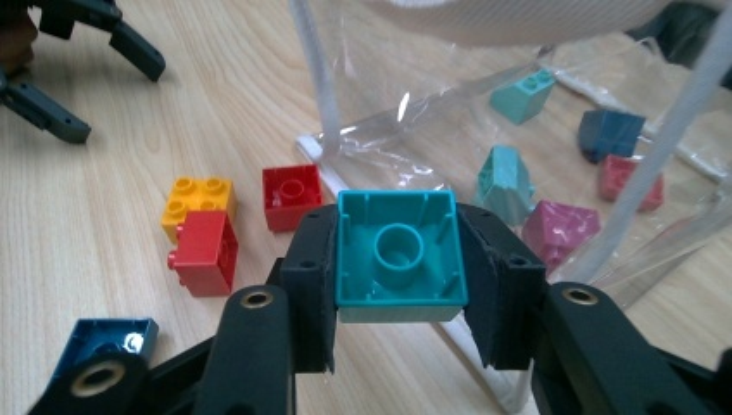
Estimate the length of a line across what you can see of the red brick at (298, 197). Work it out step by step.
True span ≈ 3.1 cm
Opposite edges: (265, 201), (322, 195)
Span in the image = sqrt((322 - 265)^2 + (201 - 195)^2) = 57 px
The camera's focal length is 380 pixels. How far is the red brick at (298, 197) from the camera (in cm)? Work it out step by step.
Depth = focal length * true span / span in the image = 380 * 3.1 / 57 = 20.7 cm
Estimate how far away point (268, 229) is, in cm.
21.0
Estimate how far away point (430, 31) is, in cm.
12.0
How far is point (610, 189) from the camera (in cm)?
24.5
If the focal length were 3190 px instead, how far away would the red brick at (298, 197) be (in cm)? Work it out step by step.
Depth = focal length * true span / span in the image = 3190 * 3.1 / 57 = 173.5 cm
